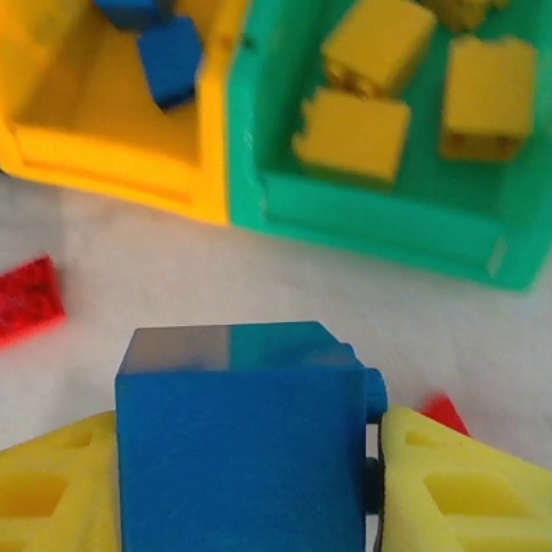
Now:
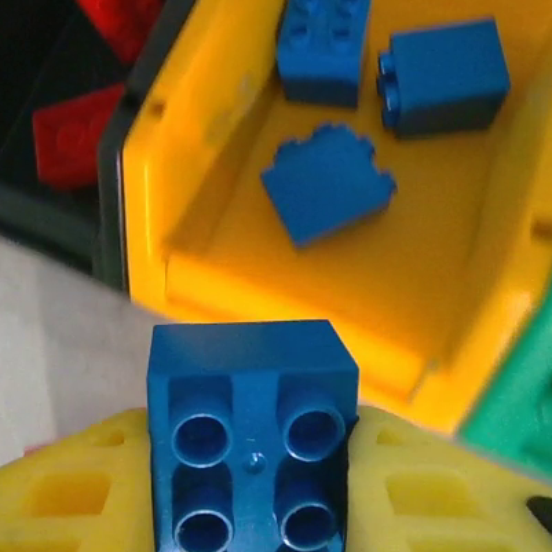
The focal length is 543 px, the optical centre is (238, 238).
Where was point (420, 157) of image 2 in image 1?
hidden
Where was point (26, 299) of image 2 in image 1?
out of view
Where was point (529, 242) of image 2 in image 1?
[217, 53]
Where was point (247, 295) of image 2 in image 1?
[71, 144]
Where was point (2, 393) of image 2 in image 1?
out of view
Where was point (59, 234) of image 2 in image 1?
out of view
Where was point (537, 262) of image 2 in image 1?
[221, 63]
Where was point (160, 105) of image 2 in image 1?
out of view
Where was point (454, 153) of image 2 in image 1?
hidden
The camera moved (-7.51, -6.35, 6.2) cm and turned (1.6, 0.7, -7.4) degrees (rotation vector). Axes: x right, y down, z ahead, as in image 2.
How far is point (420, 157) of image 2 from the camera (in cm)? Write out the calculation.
Same point in image 1: hidden, so can't triangulate
Depth ≈ 22.4 cm
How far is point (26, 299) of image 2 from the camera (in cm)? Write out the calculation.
Same point in image 1: out of view, so can't triangulate
Depth ≈ 24.7 cm
